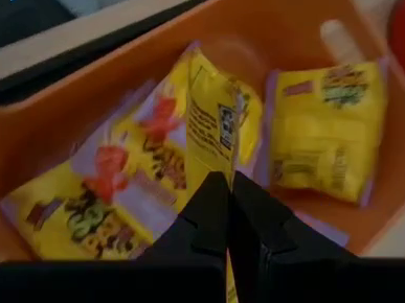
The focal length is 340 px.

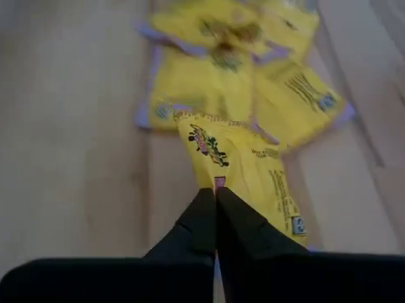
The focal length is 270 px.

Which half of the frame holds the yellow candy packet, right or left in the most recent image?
right
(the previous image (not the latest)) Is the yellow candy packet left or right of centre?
right
